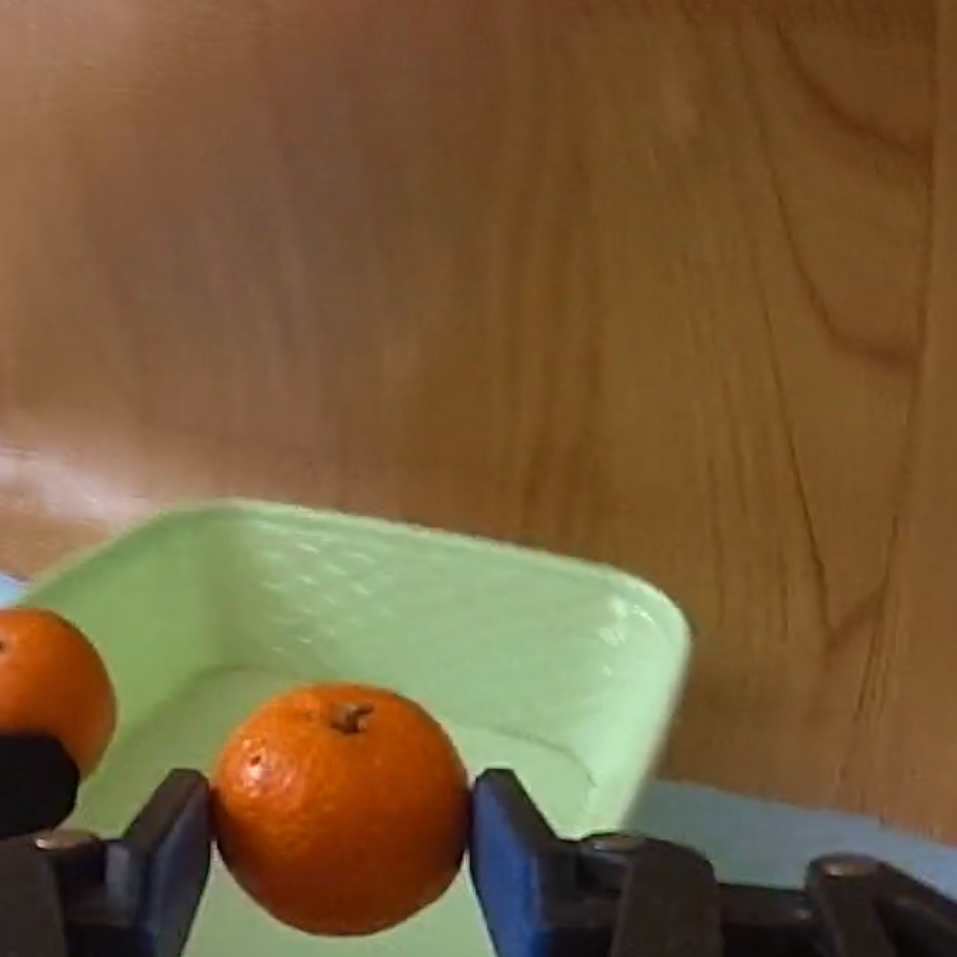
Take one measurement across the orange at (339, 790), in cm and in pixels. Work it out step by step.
Physical size ~ 3.1 cm
Edges: (339, 683), (339, 934)
Size in pixels = 934 - 683 = 251 px
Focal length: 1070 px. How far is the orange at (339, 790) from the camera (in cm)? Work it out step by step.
Depth = focal length * physical size / size in pixels = 1070 * 3.1 / 251 = 13.2 cm
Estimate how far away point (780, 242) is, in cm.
23.1
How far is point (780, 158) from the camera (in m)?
0.219
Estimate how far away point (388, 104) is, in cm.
26.2
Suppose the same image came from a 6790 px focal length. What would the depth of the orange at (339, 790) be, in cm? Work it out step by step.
Depth = focal length * physical size / size in pixels = 6790 * 3.1 / 251 = 83.9 cm
